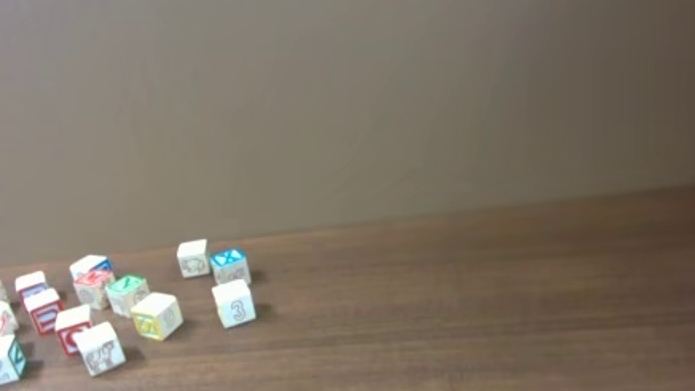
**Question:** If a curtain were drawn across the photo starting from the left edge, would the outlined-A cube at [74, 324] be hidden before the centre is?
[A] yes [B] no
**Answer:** [A] yes

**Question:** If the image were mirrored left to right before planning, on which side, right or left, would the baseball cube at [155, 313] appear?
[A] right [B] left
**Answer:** [A] right

